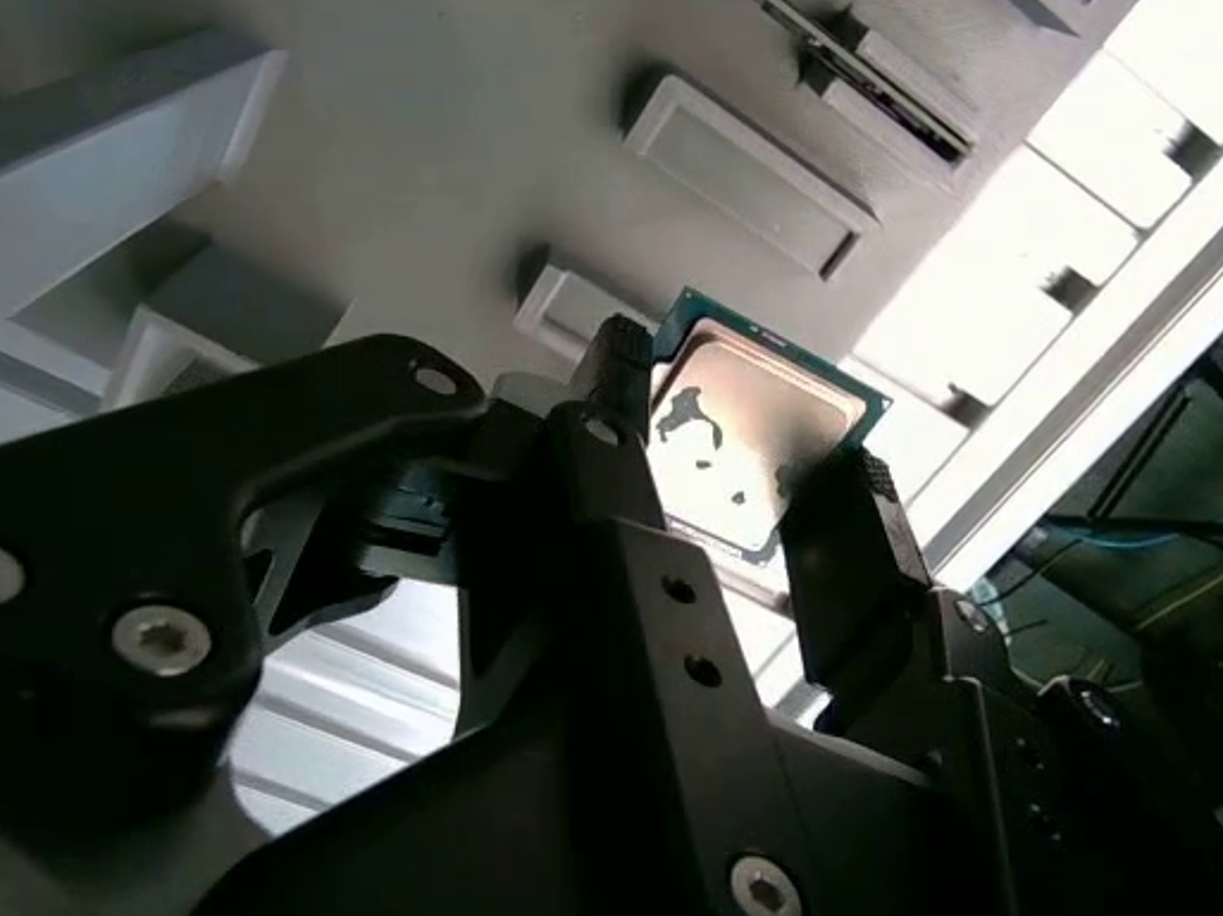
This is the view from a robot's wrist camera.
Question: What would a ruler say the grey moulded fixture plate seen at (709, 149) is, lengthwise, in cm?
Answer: 5.5 cm

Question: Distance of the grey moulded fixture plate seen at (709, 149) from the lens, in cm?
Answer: 19.9 cm

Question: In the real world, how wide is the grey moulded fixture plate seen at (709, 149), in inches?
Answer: 0.7 in

